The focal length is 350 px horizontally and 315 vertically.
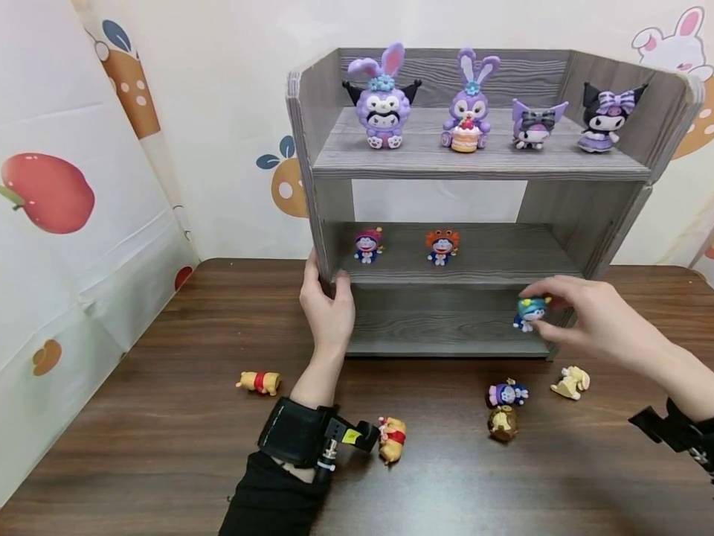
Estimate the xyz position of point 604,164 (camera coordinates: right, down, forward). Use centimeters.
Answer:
(22.6, -10.5, 29.4)

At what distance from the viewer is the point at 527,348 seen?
487 millimetres

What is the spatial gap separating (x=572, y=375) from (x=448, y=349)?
0.559 feet

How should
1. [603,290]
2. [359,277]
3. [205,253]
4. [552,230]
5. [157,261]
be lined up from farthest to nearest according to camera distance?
1. [205,253]
2. [157,261]
3. [552,230]
4. [359,277]
5. [603,290]

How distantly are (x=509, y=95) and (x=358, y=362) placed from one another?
1.562ft

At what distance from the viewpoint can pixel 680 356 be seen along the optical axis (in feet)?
0.796

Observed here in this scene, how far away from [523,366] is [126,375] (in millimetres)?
569

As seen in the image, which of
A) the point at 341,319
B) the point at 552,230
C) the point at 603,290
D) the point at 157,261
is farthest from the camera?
the point at 157,261

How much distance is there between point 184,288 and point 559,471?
25.90 inches

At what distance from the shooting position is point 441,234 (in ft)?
1.304

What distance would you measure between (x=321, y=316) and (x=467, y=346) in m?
0.255

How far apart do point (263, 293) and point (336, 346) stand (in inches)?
13.23

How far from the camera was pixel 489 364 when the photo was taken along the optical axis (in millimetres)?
495

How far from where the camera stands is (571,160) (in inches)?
12.02

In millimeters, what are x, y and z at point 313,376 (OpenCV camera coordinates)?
(-43, 120, 351)

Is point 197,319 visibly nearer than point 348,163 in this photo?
No

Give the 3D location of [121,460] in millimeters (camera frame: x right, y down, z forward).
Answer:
(-264, 242, 423)

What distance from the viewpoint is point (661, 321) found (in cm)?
51.2

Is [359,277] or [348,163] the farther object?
[359,277]

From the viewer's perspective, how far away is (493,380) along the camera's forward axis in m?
0.471

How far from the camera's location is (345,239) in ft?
1.561

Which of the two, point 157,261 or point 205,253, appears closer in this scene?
point 157,261

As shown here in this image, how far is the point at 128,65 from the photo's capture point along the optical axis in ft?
1.764
